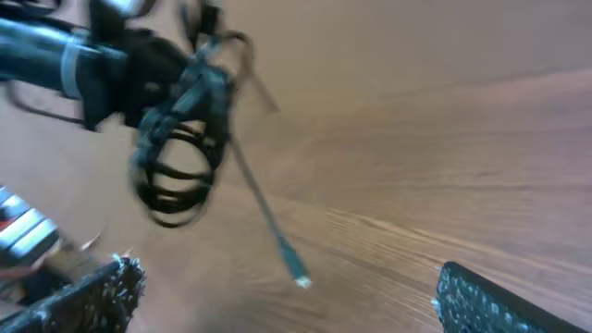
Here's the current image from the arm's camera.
[request] Which of pixel [241, 281] and pixel [204, 106] is at the front, depth-wise?
[reply] Pixel [204, 106]
[request] how far away is pixel [290, 298] from the camera in this shot
[centimeters] A rough figure will do.
[reply] 45 cm
[request] Which is farther from the spot the photo was taken from, pixel [340, 186] or pixel [538, 254]?
[reply] Pixel [340, 186]
[request] Looking at this photo, what's the depth of pixel [153, 319], in centimeters? A rough figure will do.
[reply] 59 cm
[request] What is the true 3D distance from pixel [16, 30] to pixel [204, 106], in centimeters? A rough figure will do.
[reply] 15 cm
[request] Based on this photo, what's the distance between pixel [153, 319] and pixel [290, 298], in centimeters? A rough figure will do.
[reply] 33 cm
